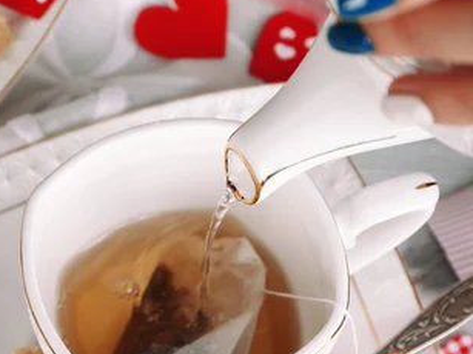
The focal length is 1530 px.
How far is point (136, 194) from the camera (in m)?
0.445
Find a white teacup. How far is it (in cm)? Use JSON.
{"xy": [197, 185], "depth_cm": 44.2}
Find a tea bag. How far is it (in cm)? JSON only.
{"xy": [188, 325], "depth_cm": 43.7}
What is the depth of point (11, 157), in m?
0.462
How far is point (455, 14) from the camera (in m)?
0.316
